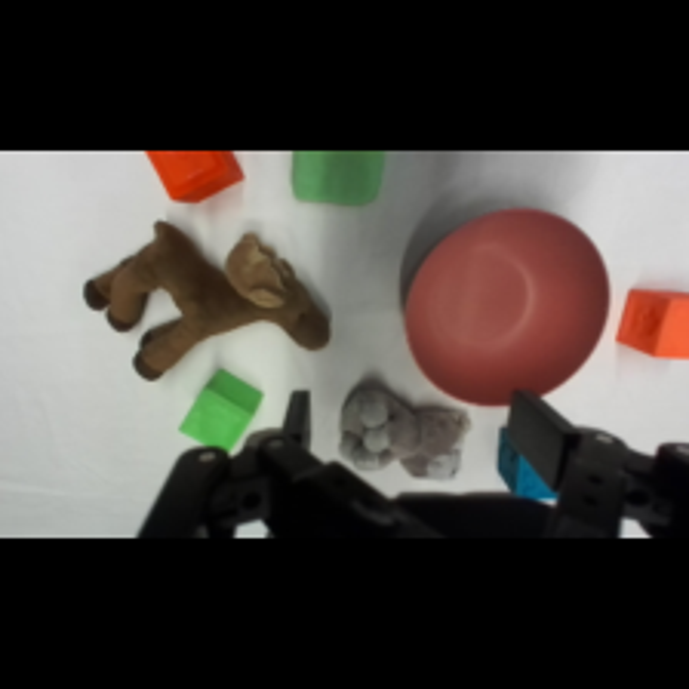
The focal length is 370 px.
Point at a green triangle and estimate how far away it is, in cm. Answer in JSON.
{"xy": [339, 176], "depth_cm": 32.0}
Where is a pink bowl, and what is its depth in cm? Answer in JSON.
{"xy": [509, 306], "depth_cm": 38.0}
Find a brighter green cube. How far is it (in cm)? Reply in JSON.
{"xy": [219, 407], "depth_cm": 37.2}
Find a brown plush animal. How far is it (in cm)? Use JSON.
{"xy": [207, 296], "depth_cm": 33.4}
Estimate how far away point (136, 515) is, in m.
0.469
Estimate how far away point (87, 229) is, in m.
0.366
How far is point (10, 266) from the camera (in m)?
0.377
